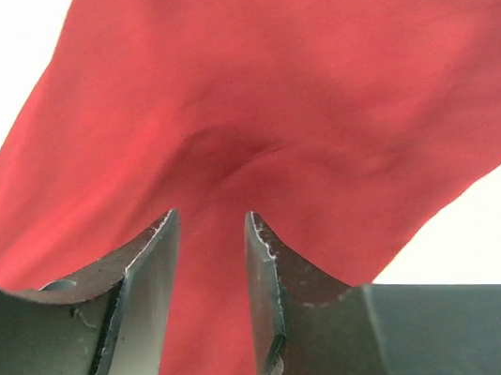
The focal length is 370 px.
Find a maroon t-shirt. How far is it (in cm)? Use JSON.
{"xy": [329, 92], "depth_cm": 20.2}
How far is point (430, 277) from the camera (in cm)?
21.3
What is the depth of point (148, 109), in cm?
22.2
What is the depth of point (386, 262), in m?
0.215
